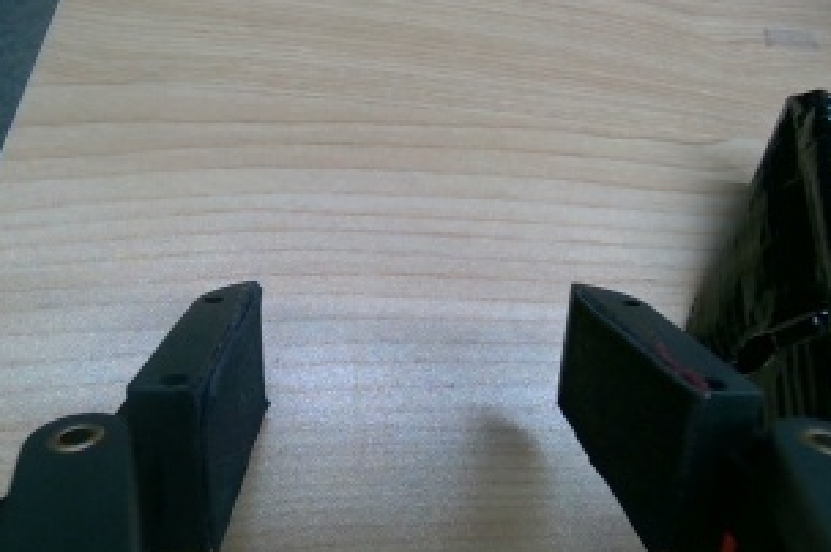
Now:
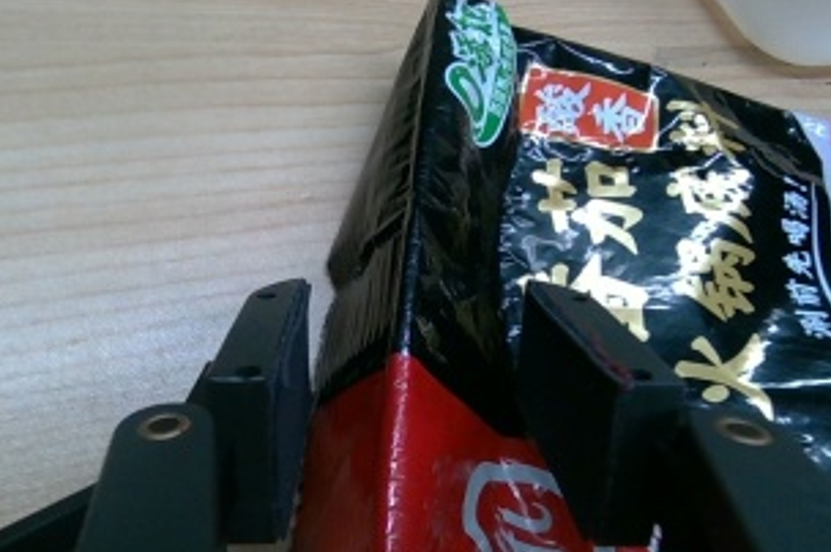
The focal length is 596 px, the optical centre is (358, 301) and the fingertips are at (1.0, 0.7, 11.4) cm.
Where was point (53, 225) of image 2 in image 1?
[425, 271]
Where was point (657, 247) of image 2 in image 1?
out of view
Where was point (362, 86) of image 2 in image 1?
[688, 175]
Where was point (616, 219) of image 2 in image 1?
out of view
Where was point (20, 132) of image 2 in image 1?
[391, 181]
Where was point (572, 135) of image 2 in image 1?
out of view
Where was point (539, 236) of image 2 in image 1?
out of view
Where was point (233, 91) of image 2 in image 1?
[571, 166]
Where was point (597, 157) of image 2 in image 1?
out of view
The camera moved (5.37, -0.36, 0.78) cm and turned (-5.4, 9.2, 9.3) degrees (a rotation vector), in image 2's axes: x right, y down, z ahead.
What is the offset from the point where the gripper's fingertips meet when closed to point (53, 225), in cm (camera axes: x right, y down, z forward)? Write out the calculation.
Match in image 1: (425, 271)
Lens distortion: small
Corrected for the turn = (425, 271) rotated by (5.4, -9.2, -9.3) degrees = (319, 212)
Disparity in x = 319 − 53 = 266 px
Pixels from centre = 319 − 358 = -39 px
Depth = (focal length × move right − pixels from centre × move ahead) ÷ disparity = (596 × 5.37 − (-39) × 0.78) ÷ 266 = (3200.52 − (-30.42)) ÷ 266 = 3230.94 ÷ 266 = 12.1 cm
Right of the camera = (x − centre x) × depth ÷ focal length = (53 − 358) × 12.1 ÷ 596 = -6.2 cm
Down from the camera = (y − centre y) × depth ÷ focal length = (225 − 301) × 12.1 ÷ 596 = -1.5 cm
From the fingertips = (right, down, depth) − fingertips = (-6.2, -1.5, 12.1) − (1.0, 0.7, 11.4) = (-7.2, -2.2, 0.7) cm
Would the fingertips close on that exact spot? no
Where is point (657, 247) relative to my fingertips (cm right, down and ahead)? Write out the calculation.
Match in image 1: out of view, so can't triangulate
Depth by eye ≈ 12.5 cm
Right of the camera = (x − centre x) × depth ÷ focal length = (657 − 358) × 12.5 ÷ 596 = 6.3 cm
Down from the camera = (y − centre y) × depth ÷ focal length = (247 − 301) × 12.5 ÷ 596 = -1.1 cm
From the fingertips = (right, down, depth) − fingertips = (6.3, -1.1, 12.5) − (1.0, 0.7, 11.4) = (5.3, -1.8, 1.1) cm
Would the fingertips close on that exact spot? no
